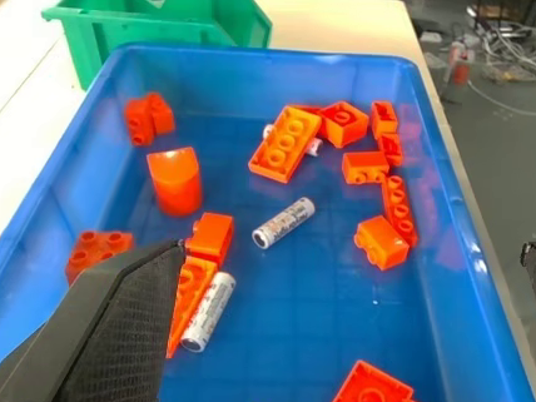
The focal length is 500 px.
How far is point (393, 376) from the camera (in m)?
0.249
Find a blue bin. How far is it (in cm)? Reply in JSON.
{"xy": [311, 311], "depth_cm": 27.7}
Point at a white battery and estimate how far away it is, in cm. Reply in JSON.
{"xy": [197, 336], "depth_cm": 24.6}
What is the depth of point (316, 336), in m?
0.265
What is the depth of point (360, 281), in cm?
29.4
